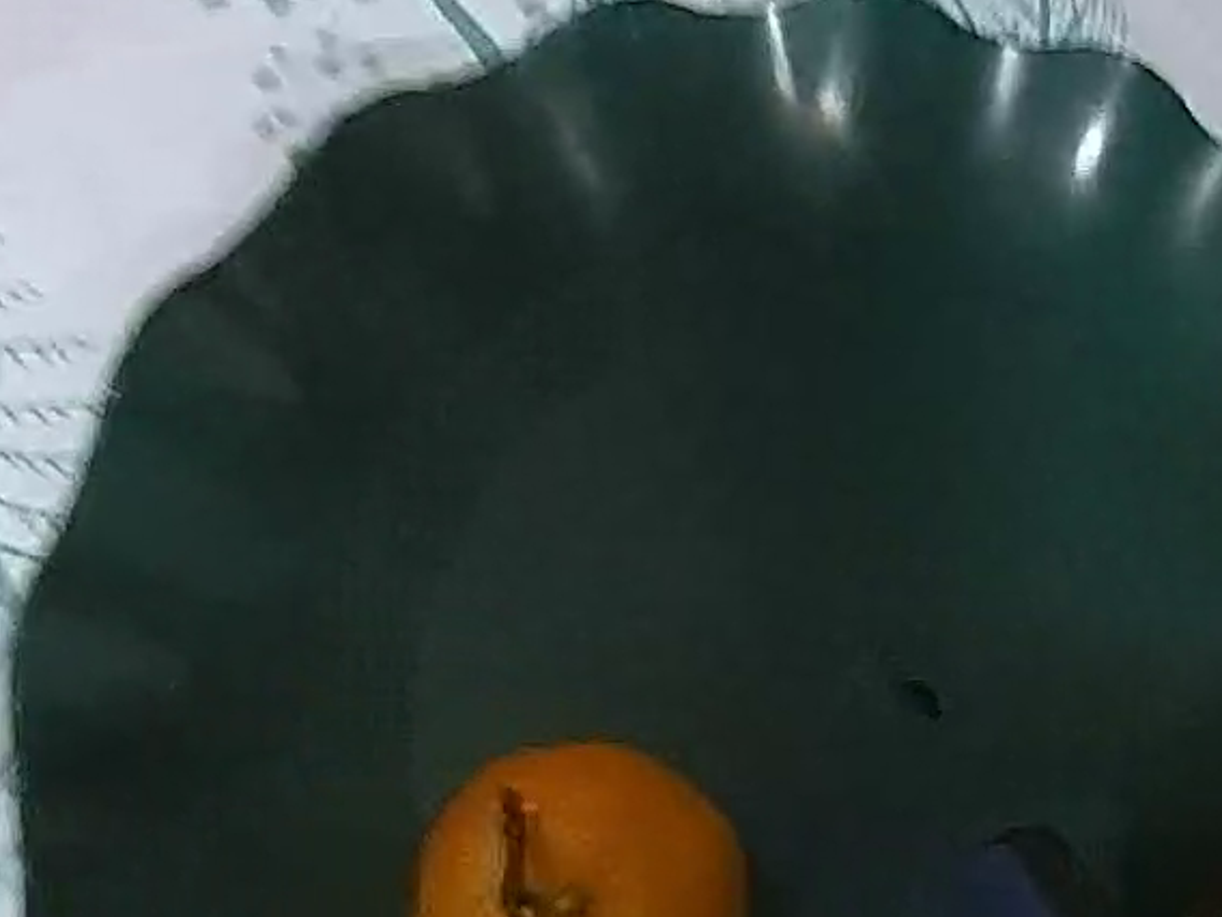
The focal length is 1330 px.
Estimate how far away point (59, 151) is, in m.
0.224
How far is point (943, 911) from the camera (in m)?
0.162
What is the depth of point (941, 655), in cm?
17.7
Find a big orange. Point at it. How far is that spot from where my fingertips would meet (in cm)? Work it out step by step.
Where the fingertips would meet: pixel (441, 827), depth ~ 13.1 cm
Big orange: pixel (577, 883), depth ~ 13.6 cm
Forward = object depth - fingertip depth = 13.6 - 13.1 = 0.5 cm
Right of the fingertips ~ 1.4 cm
Down from the fingertips ~ 0.8 cm
Total distance = sqrt(forward**2 + right**2 + down**2) = sqrt(0.5**2 + 1.4**2 + 0.8**2) = 1.7 cm
